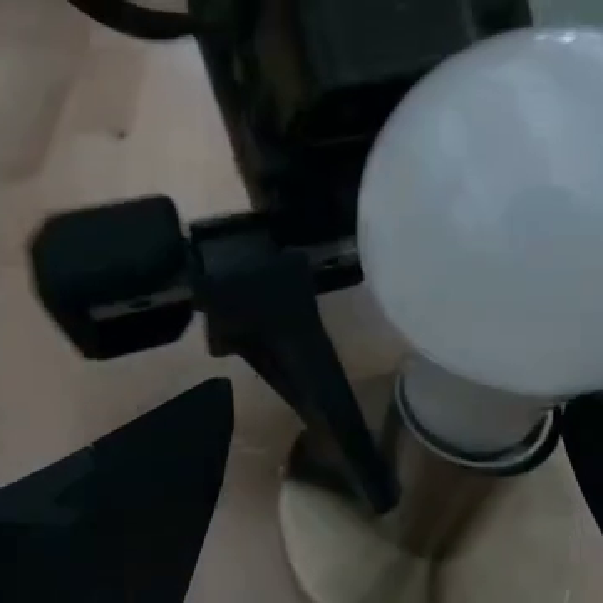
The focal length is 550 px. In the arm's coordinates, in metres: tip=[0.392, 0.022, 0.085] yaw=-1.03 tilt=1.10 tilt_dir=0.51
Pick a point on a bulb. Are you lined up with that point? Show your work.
Bulb: at (548, 228)
Spot straight below the gripper: (358, 551)
Gap right in the picture ~ 0.013 m
Gap up in the picture ~ -0.005 m, ignoring height (the point only appears above the landing spot because of the viewpoint)
Picture right, in the arm's axes = (cos(yaw), sin(yaw)) = (cos(-1.03), sin(-1.03)) = (0.515, -0.857)
Picture up, in the arm's axes = (-sin(yaw), cos(yaw)) = (0.857, 0.515)
Move = gap right * picture right + gap up * picture up = 0.013 * (0.515, -0.857) + (-0.005) * (0.857, 0.515) = (0.002, -0.014) m
New position = tip + move = (0.392, 0.022) + (0.002, -0.014) = (0.394, 0.008) m
Distance to move = sqrt(0.002**2 + (-0.014)**2) = 0.014 m
Lined up (within 0.02 m)? 0.014 < 0.02, so yes
